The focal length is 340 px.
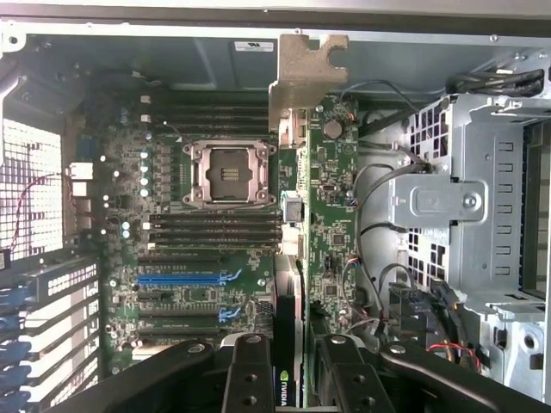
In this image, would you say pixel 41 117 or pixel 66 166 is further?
pixel 66 166

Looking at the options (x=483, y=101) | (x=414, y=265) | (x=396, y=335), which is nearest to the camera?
(x=483, y=101)

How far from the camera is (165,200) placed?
1.223ft

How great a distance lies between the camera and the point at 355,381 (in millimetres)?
81

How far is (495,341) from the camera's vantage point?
0.298 m

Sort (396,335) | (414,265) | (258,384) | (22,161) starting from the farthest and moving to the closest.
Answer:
(414,265) → (396,335) → (22,161) → (258,384)

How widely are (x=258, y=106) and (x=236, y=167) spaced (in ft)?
0.235

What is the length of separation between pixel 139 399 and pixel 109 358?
0.359 metres

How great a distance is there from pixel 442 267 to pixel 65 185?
0.379m

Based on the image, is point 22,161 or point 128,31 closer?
point 128,31

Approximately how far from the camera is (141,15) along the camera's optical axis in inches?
8.78

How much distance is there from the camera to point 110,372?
37.9cm

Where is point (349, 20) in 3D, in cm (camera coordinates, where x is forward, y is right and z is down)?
(22.7, 5.1, -12.9)

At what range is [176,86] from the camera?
1.188 ft

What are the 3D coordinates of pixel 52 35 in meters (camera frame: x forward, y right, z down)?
(0.226, -0.150, -0.118)

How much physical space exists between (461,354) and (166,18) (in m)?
0.361

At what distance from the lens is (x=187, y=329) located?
379 mm

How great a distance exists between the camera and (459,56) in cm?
27.2

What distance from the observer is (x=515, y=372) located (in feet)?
0.938

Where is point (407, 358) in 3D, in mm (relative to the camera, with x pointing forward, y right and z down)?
(95, 38, 42)

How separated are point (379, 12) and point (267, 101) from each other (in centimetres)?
16.3

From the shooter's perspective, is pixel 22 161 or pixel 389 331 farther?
pixel 389 331

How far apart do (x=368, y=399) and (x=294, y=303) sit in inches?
2.15
